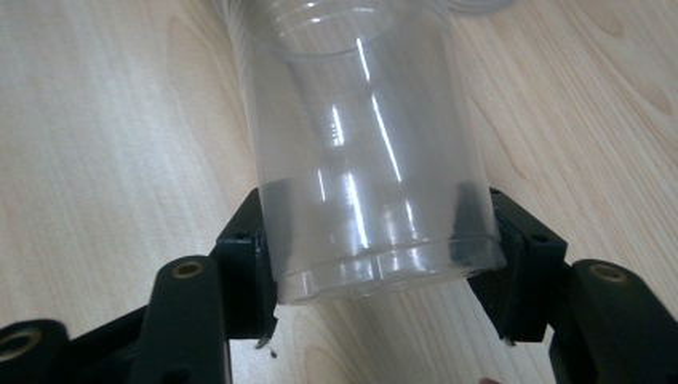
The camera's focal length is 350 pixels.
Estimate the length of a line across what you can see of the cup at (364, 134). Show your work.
Actual size ≈ 4.8 cm
Edges: (256, 155), (463, 116)
Size in the image = √((463 − 256)² + (155 − 116)²) = 211 px
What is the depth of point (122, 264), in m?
0.155
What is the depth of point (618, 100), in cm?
18.7
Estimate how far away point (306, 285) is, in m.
0.071
